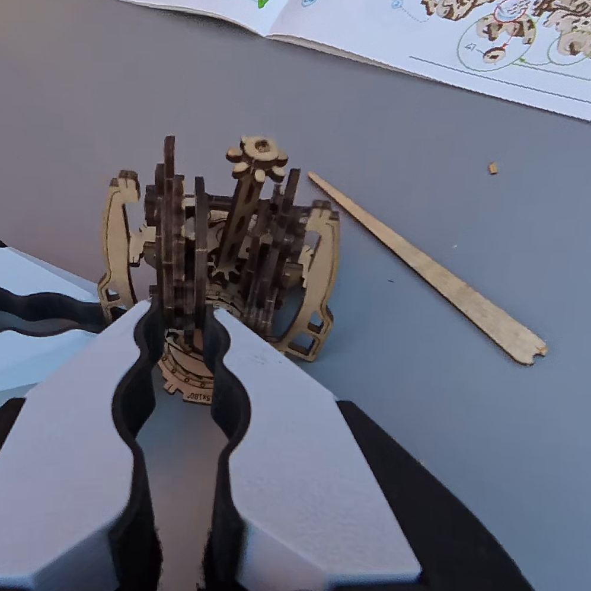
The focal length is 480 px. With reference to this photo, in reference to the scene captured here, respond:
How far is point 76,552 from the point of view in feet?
0.189

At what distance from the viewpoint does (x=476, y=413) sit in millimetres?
160

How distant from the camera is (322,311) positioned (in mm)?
162

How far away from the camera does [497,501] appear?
0.495 feet

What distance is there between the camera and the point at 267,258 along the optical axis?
148mm

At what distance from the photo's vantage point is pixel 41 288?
6.36 inches

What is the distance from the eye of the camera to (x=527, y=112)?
18.7 cm

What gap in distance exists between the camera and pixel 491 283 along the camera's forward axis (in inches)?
6.78

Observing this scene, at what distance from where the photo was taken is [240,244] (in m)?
0.154
